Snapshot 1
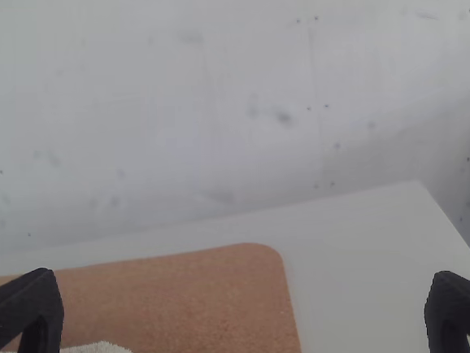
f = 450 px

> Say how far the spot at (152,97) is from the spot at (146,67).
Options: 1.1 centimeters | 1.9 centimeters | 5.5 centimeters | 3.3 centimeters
5.5 centimeters
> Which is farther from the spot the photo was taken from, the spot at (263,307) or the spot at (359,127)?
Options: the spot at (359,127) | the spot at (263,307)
the spot at (359,127)
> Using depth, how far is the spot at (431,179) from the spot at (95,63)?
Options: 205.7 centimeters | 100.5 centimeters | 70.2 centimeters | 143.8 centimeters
70.2 centimeters
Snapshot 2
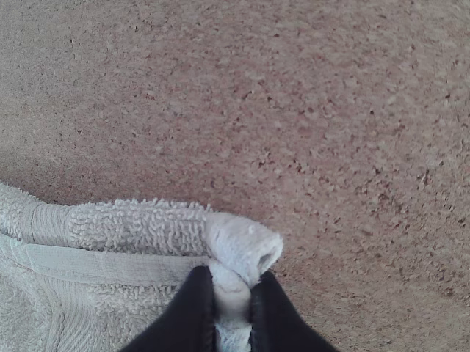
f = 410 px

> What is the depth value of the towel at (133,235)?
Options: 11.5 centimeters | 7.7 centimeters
11.5 centimeters
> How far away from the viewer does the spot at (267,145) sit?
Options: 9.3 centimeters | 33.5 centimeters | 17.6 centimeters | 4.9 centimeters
9.3 centimeters
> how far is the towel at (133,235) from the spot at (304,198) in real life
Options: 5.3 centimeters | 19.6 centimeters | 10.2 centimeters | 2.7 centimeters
5.3 centimeters
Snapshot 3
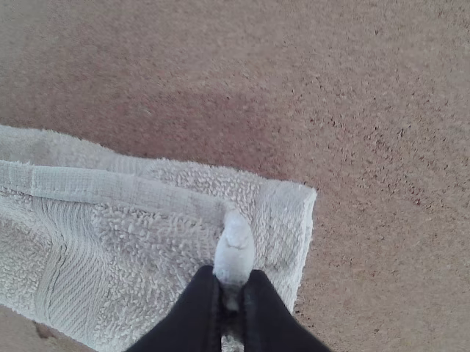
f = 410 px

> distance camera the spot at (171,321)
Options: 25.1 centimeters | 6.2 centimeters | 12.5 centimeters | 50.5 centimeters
6.2 centimeters
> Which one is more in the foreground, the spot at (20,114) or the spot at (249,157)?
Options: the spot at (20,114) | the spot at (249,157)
the spot at (249,157)
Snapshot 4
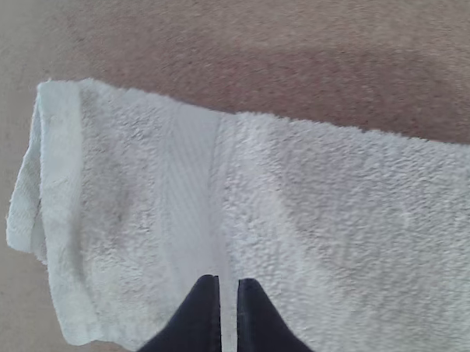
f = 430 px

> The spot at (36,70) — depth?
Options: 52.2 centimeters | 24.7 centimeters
24.7 centimeters
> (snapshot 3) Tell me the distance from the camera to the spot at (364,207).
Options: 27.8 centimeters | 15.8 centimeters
15.8 centimeters
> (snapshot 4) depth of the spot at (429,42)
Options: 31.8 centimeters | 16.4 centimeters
16.4 centimeters
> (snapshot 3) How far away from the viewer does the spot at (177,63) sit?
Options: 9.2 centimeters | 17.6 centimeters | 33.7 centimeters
17.6 centimeters
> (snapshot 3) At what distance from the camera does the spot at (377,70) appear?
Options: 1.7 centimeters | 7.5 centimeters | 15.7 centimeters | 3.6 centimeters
15.7 centimeters
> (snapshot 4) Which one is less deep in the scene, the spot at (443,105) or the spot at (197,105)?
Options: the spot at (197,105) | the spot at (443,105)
the spot at (443,105)
